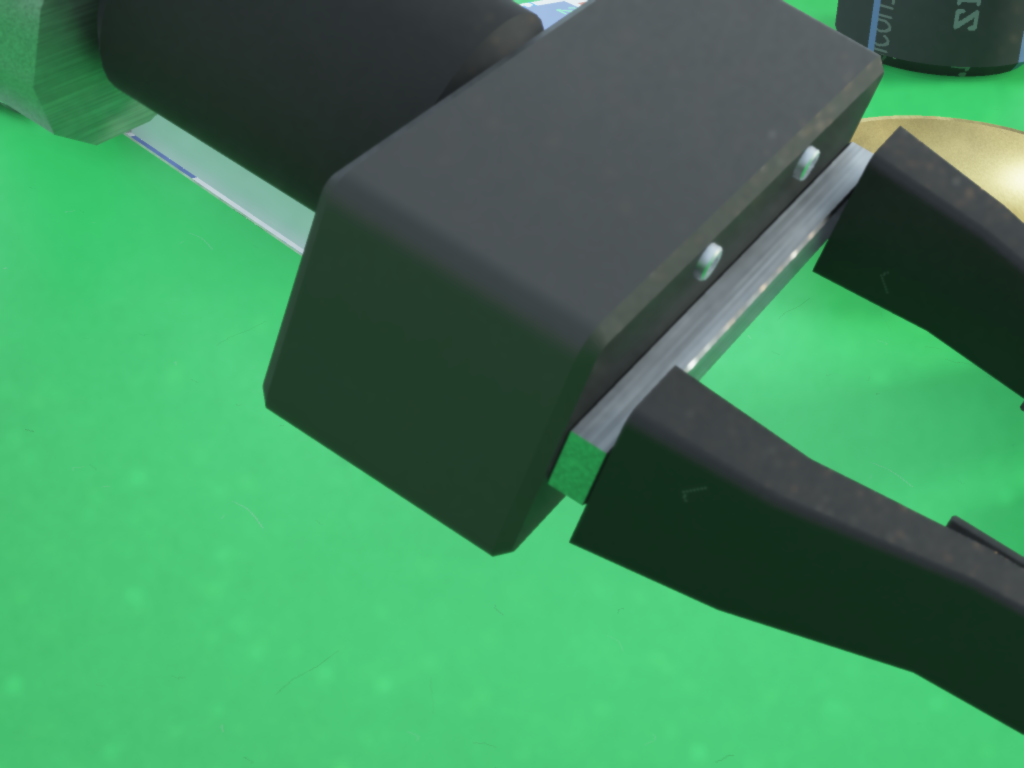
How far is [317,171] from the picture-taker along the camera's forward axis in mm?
278

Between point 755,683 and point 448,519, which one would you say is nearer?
point 448,519

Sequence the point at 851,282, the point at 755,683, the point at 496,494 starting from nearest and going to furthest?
the point at 496,494 < the point at 851,282 < the point at 755,683

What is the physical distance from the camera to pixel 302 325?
0.250 metres

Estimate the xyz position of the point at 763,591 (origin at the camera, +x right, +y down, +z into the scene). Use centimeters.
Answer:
(3.0, 2.5, 24.2)

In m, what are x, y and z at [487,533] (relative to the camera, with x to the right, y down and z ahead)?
(-0.003, 0.019, 0.251)

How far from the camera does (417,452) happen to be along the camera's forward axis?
0.250 m

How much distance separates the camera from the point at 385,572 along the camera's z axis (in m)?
0.479

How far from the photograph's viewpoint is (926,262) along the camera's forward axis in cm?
30.0

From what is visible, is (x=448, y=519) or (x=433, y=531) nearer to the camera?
(x=448, y=519)

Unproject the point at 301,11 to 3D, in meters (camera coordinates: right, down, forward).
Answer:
(-0.028, -0.050, 0.273)

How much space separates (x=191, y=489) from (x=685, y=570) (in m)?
0.283

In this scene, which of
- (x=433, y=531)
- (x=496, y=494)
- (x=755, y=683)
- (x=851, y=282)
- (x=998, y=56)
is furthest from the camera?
(x=998, y=56)

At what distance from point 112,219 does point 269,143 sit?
0.390 metres

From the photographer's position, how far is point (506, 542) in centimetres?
25.1

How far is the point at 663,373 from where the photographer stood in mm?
254

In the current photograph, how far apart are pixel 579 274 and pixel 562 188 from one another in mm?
17

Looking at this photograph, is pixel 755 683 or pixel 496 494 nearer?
pixel 496 494

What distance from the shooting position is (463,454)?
0.246 meters

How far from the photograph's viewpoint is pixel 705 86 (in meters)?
0.280

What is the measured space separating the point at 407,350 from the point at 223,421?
0.999 ft

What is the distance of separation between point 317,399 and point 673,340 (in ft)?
0.151

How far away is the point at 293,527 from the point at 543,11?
1.192ft
